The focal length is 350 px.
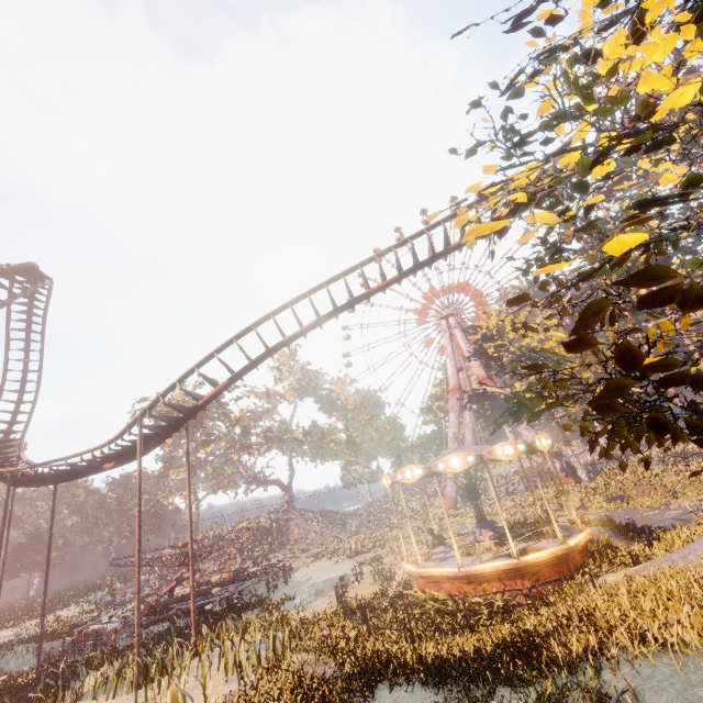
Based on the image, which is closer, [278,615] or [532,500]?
[278,615]

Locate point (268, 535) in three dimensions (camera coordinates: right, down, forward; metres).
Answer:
(-11.96, 26.53, 50.69)

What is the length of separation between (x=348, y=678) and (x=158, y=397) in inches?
461

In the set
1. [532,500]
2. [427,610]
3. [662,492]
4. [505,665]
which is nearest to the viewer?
[505,665]

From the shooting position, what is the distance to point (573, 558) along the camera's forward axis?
503 inches

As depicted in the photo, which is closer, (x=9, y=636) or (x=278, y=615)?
(x=278, y=615)

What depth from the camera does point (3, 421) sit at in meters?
26.7

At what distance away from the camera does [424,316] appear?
6081 cm

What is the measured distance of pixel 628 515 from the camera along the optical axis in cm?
2306

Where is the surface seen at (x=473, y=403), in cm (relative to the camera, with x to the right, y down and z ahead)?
(1241, 529, 3562)

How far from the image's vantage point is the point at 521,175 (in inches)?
121

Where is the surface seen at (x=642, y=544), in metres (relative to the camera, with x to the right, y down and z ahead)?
(11.46, 7.60, 13.86)

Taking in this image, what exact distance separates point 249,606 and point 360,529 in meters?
29.6

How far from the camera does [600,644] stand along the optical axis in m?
5.89

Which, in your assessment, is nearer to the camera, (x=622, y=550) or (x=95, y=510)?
(x=622, y=550)

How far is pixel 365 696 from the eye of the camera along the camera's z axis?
7.26 meters

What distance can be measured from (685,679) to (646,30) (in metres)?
7.62

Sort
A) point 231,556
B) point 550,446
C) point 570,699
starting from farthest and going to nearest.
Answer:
point 231,556 → point 550,446 → point 570,699

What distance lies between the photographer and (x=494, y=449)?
43.5ft

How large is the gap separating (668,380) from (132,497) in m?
89.1

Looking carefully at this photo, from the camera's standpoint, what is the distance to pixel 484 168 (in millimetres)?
2947

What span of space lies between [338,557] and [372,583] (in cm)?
1220

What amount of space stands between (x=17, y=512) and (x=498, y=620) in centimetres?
8572
